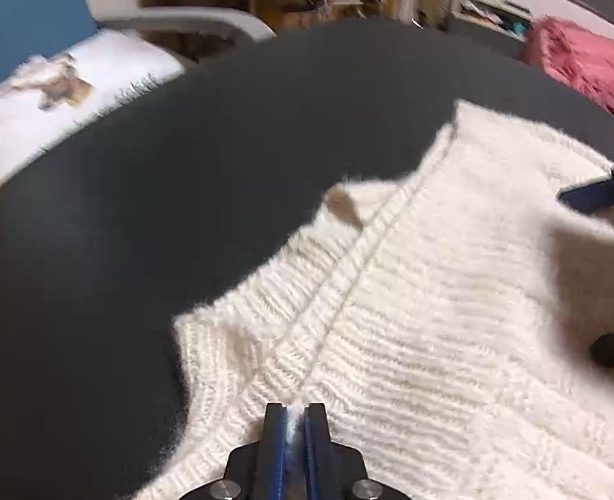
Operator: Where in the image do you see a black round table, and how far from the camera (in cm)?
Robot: [54, 282], 17.7 centimetres
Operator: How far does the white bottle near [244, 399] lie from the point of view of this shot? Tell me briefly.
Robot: I can't see the white bottle here.
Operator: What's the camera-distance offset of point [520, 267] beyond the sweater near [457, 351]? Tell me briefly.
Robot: The difference in camera distance, point [520, 267] minus the sweater near [457, 351], is 2.9 centimetres.
